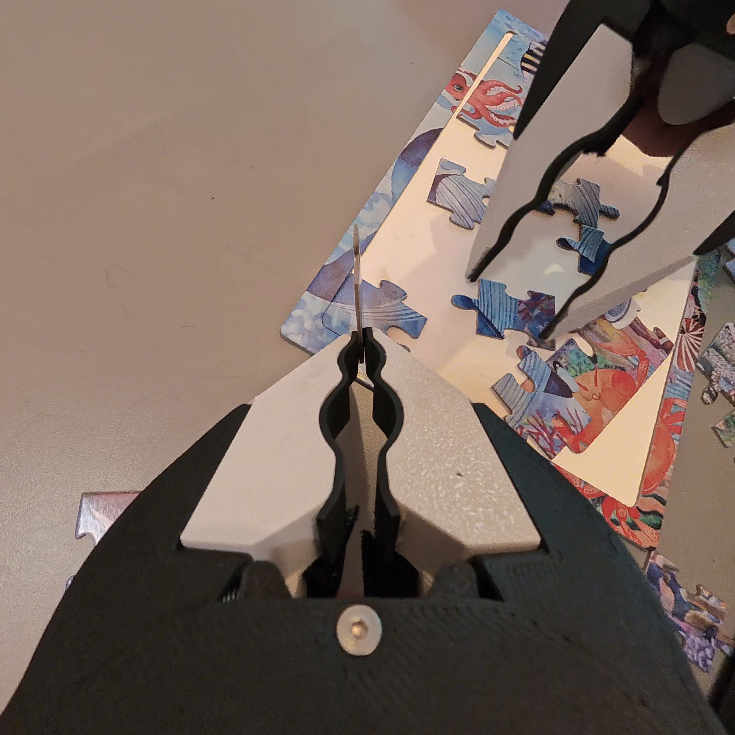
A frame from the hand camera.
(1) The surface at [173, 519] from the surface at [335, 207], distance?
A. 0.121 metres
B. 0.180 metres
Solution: B.
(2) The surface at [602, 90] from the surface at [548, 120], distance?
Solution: 0.018 metres
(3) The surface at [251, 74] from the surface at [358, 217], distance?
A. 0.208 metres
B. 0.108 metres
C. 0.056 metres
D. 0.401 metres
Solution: B.
